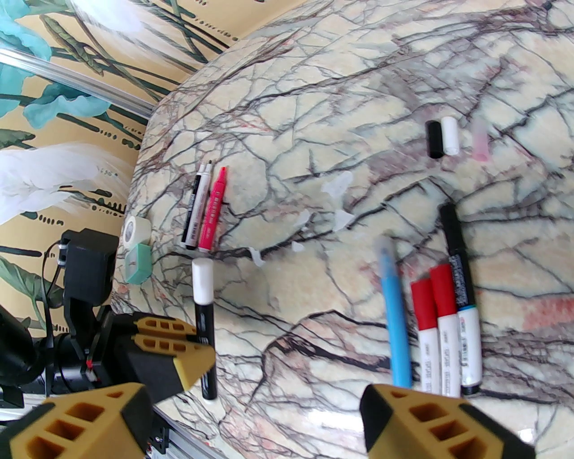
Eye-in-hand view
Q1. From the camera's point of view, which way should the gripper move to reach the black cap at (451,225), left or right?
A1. right

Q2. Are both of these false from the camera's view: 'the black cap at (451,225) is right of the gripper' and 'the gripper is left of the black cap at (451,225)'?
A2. no

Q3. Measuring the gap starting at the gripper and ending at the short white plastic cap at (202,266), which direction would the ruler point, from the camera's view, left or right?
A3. left

